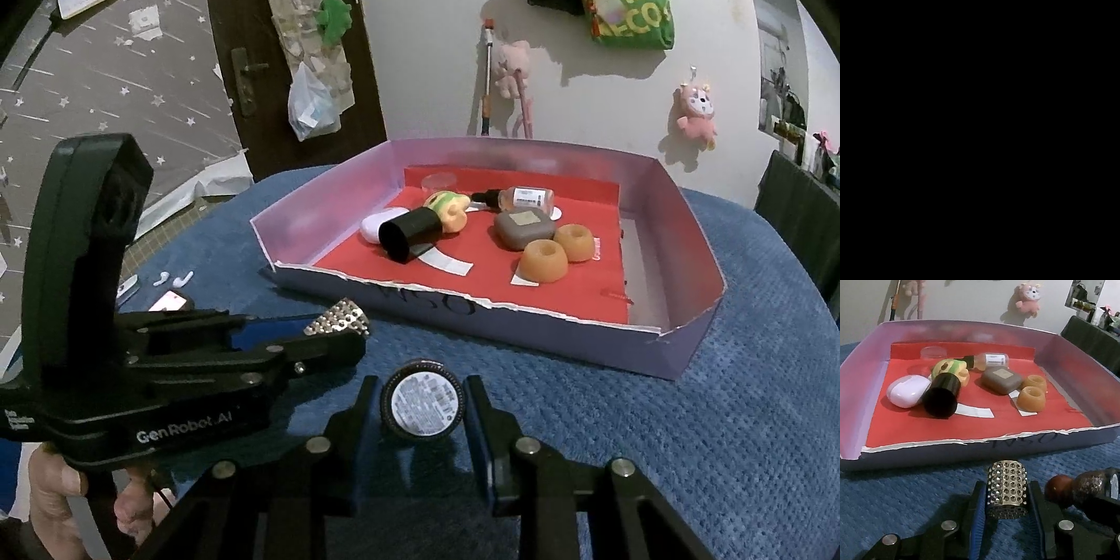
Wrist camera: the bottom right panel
In real life, the studded cylinder at (1008, 491) is about four centimetres long.
